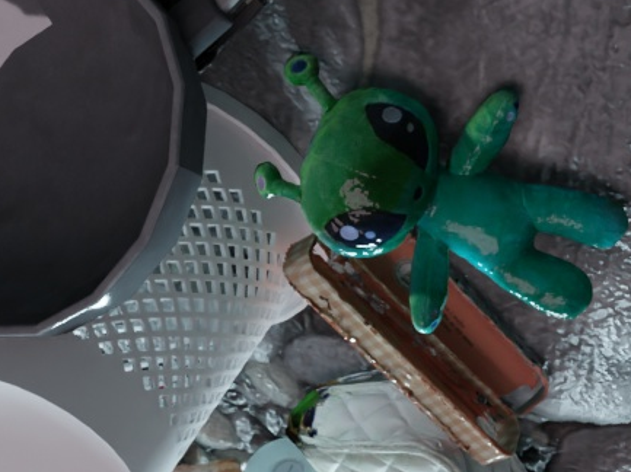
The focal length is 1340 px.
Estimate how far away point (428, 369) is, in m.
0.739
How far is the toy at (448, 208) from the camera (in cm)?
68.8
